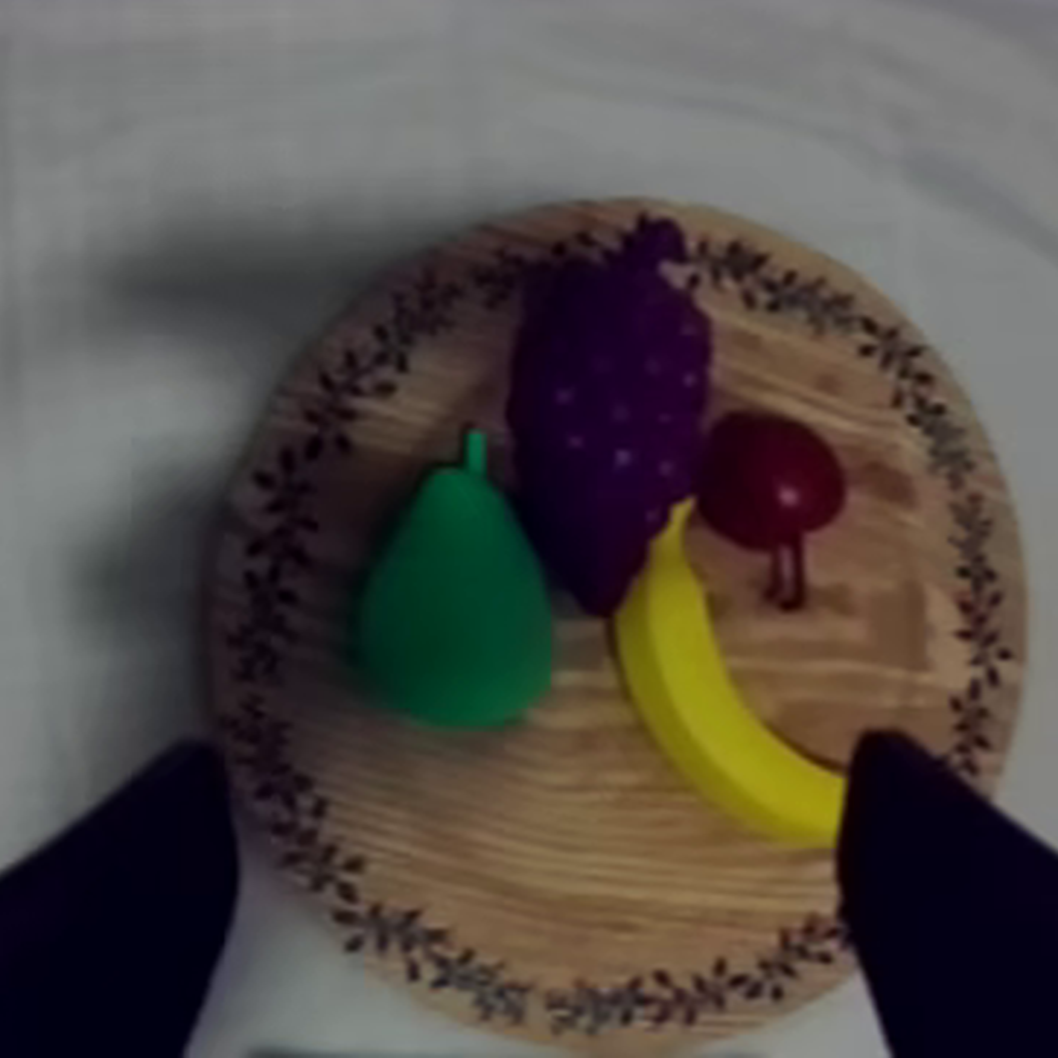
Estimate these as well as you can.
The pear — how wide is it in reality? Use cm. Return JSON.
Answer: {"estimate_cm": 6.0}
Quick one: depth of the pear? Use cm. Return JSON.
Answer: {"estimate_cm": 33.4}
